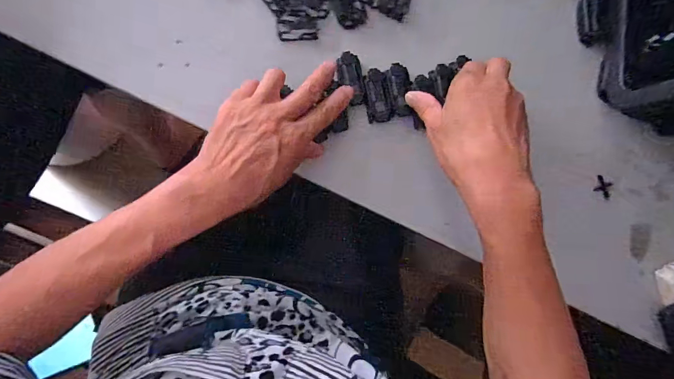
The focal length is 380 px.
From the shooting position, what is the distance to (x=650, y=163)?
41.4 centimetres

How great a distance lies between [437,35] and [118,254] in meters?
0.354

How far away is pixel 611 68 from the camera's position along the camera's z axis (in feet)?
1.288

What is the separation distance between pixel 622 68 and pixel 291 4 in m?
0.324

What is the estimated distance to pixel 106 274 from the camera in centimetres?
27.6

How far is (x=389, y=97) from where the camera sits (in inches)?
14.29

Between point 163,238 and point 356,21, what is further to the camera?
point 356,21

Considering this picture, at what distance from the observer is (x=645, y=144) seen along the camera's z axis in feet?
1.350

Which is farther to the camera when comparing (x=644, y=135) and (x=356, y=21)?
(x=644, y=135)

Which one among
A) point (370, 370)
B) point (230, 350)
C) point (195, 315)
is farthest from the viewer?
point (195, 315)

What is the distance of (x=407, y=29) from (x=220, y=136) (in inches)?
8.60

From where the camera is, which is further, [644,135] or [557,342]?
[644,135]

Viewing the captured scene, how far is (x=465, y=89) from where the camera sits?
1.001 ft

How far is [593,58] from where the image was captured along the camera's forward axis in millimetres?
399

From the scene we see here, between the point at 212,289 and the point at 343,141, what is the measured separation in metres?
0.211

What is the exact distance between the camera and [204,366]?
0.224 meters

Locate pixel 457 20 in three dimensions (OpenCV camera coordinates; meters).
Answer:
(0.123, -0.176, 0.398)

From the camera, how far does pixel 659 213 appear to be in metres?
0.415

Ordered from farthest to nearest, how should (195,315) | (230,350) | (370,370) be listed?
1. (195,315)
2. (370,370)
3. (230,350)

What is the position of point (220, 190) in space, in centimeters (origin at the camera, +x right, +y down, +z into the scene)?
(-9.0, 0.0, 28.6)

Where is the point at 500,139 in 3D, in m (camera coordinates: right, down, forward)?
(0.118, -0.037, 0.288)

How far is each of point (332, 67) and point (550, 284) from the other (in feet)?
0.809

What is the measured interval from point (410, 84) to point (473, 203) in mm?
133
